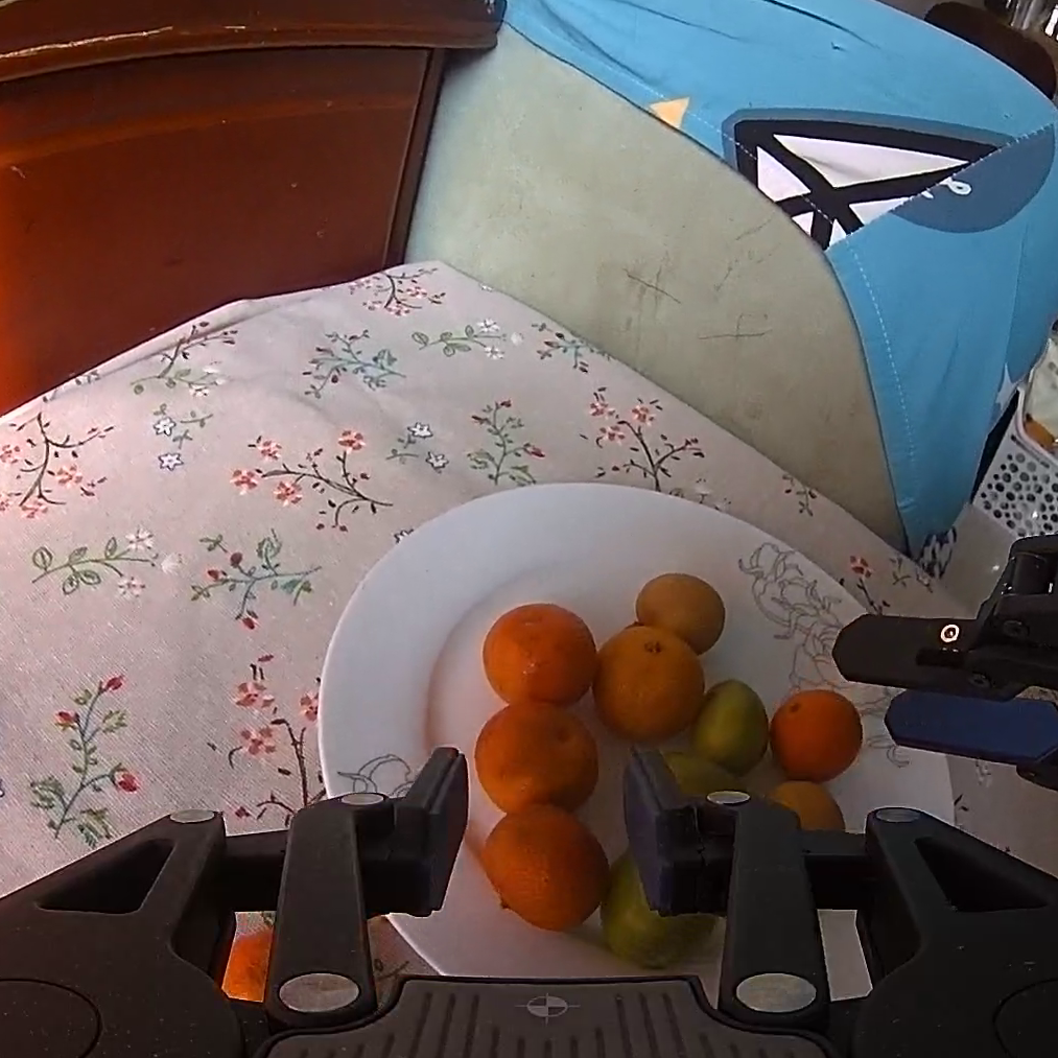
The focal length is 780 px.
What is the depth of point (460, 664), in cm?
23.3
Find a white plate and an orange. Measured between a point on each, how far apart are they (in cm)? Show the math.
White plate: at (405, 687), depth ~ 21.9 cm
Orange: at (539, 650), depth ~ 21.6 cm
Offset across the image ~ 4.0 cm
Depth offset = 21.9 - 21.6 = 0.3 cm
Straight-line distance = sqrt(offset across the image**2 + depth offset**2) = sqrt(4.0**2 + 0.3**2) = 4.0 cm
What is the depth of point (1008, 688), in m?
0.153
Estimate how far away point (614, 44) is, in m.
0.296
